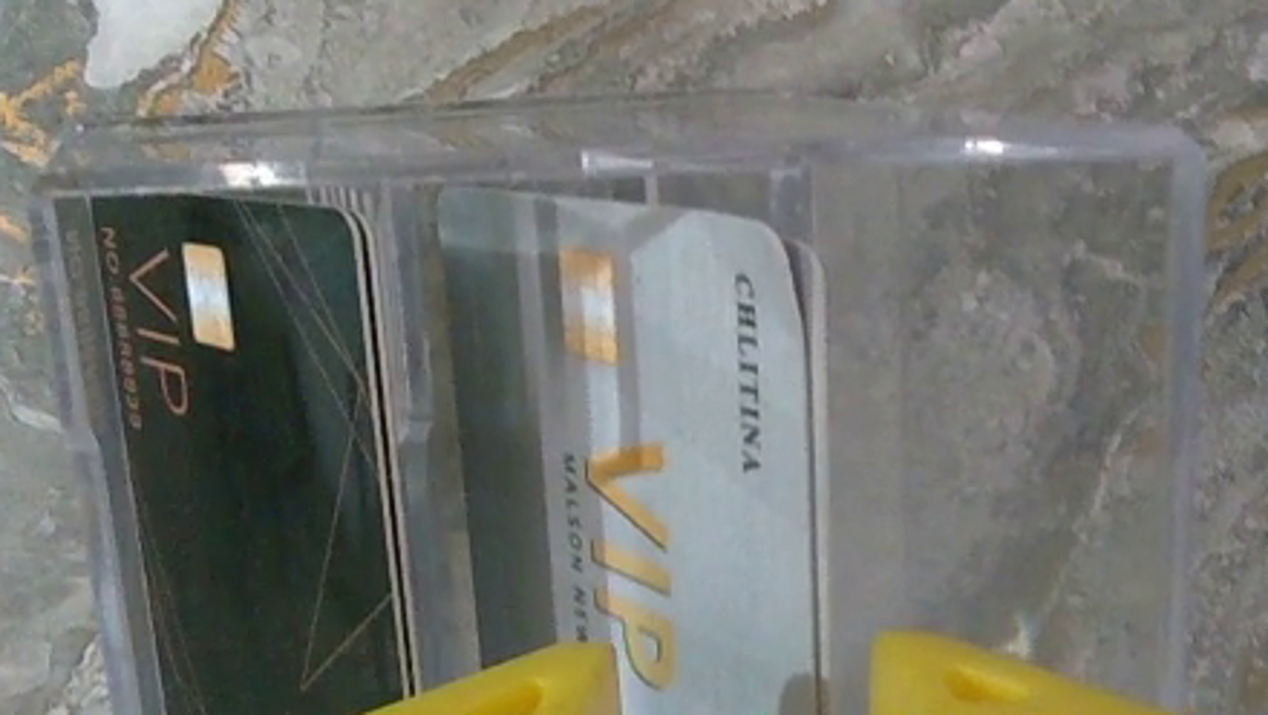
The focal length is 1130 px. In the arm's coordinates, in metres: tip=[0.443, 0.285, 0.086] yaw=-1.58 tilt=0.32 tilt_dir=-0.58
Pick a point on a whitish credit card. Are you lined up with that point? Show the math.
Whitish credit card: at (629, 338)
Where the gripper would land: (718, 617)
Offset right in the image: about -0.006 m
Offset up in the image: about 0.025 m
Image right, in the arm's axes = (cos(yaw), sin(yaw)) = (cos(-1.58), sin(-1.58)) = (-0.009, -1.000)
Image up, in the arm's axes = (-sin(yaw), cos(yaw)) = (1.000, -0.009)
Move = offset right * image right + offset up * image up = -0.006 * (-0.009, -1.000) + 0.025 * (1.000, -0.009) = (0.025, 0.006) m
Target = tip + move = (0.443, 0.285) + (0.025, 0.006) = (0.468, 0.291) m
Distance to move = sqrt(0.025^2 + 0.006^2) = 0.026 m
Lined up (within 0.02 m)? 0.026 >= 0.02, so no
